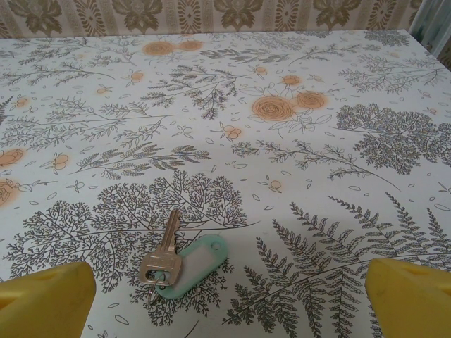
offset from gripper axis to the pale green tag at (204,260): 0.015 m to the left, 0.052 m down
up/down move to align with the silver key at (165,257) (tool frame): 0.051 m down
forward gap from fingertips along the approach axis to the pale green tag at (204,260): 0.061 m
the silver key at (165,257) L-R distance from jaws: 0.039 m to the left
